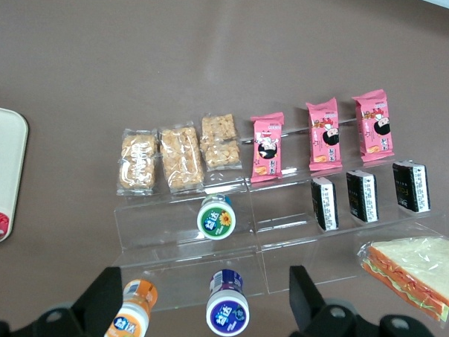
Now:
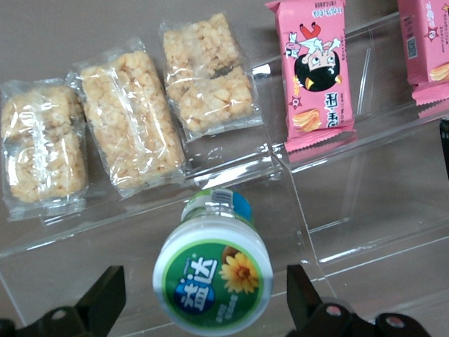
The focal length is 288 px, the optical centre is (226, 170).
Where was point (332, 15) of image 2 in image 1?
[276, 129]
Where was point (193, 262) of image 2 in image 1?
[211, 213]
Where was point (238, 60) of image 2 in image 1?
[235, 137]
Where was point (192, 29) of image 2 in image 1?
[216, 119]
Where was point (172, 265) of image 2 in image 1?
[204, 213]
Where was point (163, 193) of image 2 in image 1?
[188, 193]
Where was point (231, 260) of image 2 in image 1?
[223, 214]
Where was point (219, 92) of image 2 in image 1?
[225, 152]
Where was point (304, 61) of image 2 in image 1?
[262, 145]
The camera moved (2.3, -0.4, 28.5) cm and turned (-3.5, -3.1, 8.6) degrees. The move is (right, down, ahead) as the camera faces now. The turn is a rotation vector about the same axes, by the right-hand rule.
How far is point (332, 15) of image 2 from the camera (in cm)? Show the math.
Match in image 1: (276, 129)
Lens distortion: small
Corrected for the turn = (276, 129) rotated by (3.5, 3.1, -8.6) degrees = (285, 102)
Shift in y = 102 - 15 = 87 px
Pixels from centre = 102 - 170 = -68 px
Depth = (focal length × move down - pixels from centre × move ahead) / shift = (288 × (-0.4) - (-68) × 28.5) / 87 = (-115.2 - (-1938)) / 87 = 1822.8 / 87 = 21.0 cm
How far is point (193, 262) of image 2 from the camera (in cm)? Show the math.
Match in image 1: (211, 213)
Lens distortion: small
Corrected for the turn = (211, 213) rotated by (3.5, 3.1, -8.6) degrees = (232, 196)
Shift in y = 196 - 262 = -66 px
Pixels from centre = 196 - 170 = 26 px
Depth = (focal length × move down - pixels from centre × move ahead) / shift = (288 × (-0.4) - 26 × 28.5) / (-66) = (-115.2 - 741) / (-66) = -856.2 / (-66) = 13.0 cm
